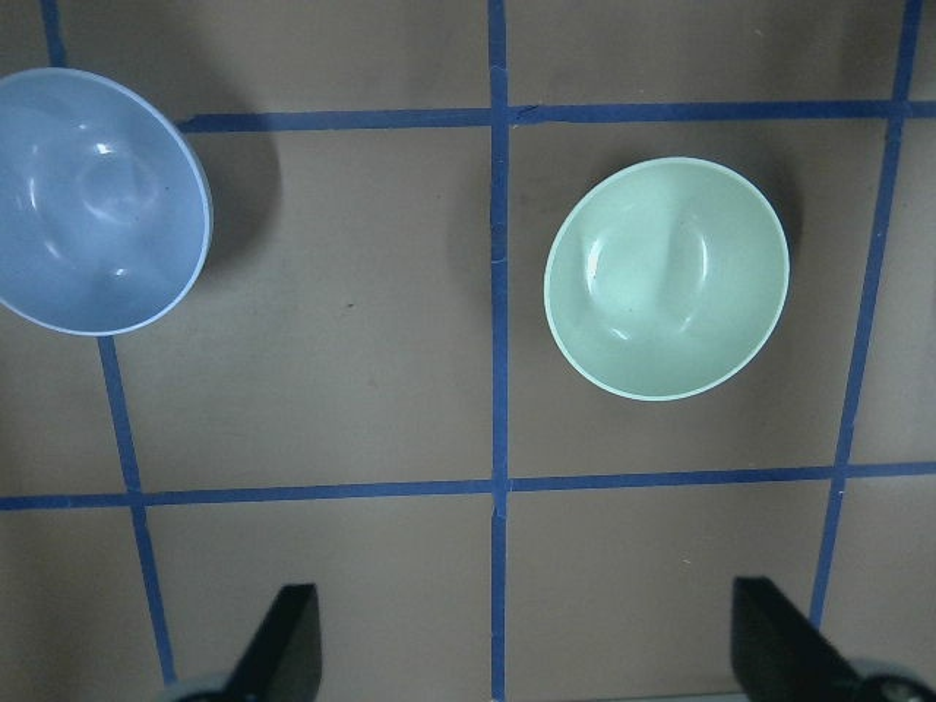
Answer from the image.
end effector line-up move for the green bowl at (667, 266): 0.109 m right and 0.080 m up
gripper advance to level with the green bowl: 0.271 m
